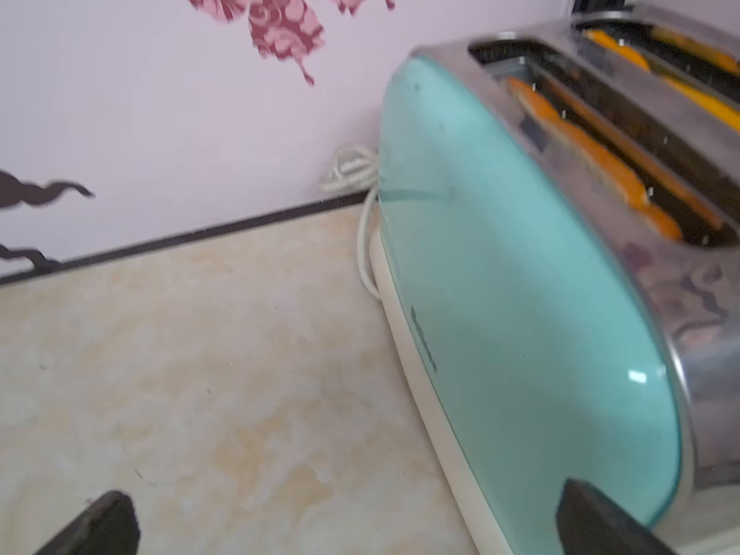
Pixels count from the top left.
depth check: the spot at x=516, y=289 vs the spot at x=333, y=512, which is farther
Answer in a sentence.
Between the spot at x=516, y=289 and the spot at x=333, y=512, the greater distance from the camera belongs to the spot at x=333, y=512.
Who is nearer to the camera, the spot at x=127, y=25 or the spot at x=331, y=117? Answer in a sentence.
Between the spot at x=127, y=25 and the spot at x=331, y=117, the one that comes first in depth is the spot at x=127, y=25.
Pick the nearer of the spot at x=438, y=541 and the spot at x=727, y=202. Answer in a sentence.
Between the spot at x=438, y=541 and the spot at x=727, y=202, the lens is nearest to the spot at x=727, y=202.
